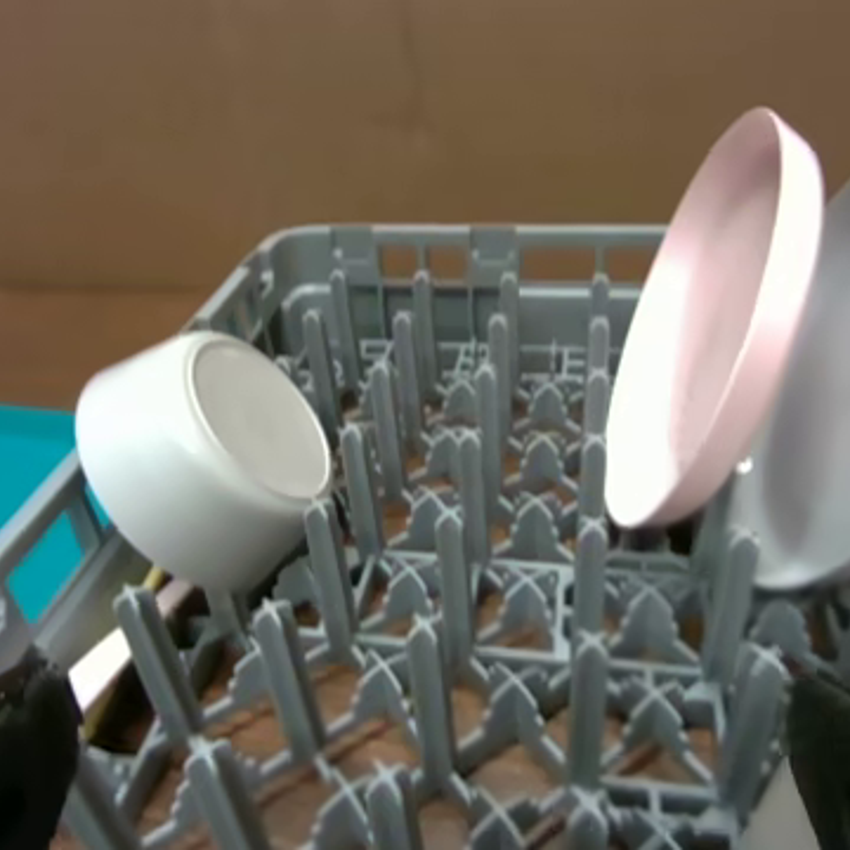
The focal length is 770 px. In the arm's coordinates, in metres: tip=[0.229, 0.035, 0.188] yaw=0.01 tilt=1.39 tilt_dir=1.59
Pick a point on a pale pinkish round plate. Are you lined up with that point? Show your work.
Pale pinkish round plate: at (735, 260)
Going straight down, the gripper lands: below the image
Offset right in the image ≈ 0.139 m
Offset up in the image ≈ 0.285 m
Image right, in the arm's axes = (cos(yaw), sin(yaw)) = (cos(0.01), sin(0.01)) = (1.000, 0.010)
Image up, in the arm's axes = (-sin(yaw), cos(yaw)) = (-0.010, 1.000)
Move = offset right × image right + offset up × image up = 0.139 × (1.000, 0.010) + 0.285 × (-0.010, 1.000) = (0.136, 0.286) m
Goal = tip + move = (0.229, 0.035) + (0.136, 0.286) = (0.365, 0.321) m
Distance to move = √(0.136² + 0.286²) = 0.317 m
Lined up (within 0.02 m)? 0.317 ≥ 0.02, so no
